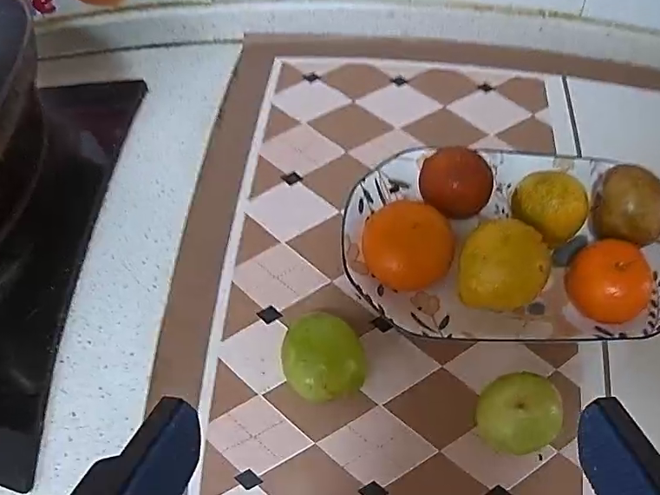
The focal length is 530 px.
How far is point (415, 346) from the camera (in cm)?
37.5
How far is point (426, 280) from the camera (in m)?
0.35
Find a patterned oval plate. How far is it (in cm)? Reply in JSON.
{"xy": [433, 313], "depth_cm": 37.5}
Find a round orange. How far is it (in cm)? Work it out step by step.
Location: (408, 238)
Edges: (363, 260), (452, 231)
Size in the image = √((452 − 363)² + (260 − 231)²) = 94 px
Real size ≈ 6.3 cm
Distance = focal length × real size ÷ size in the image = 530 × 6.3 ÷ 94 = 35.5 cm
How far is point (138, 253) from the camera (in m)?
0.41
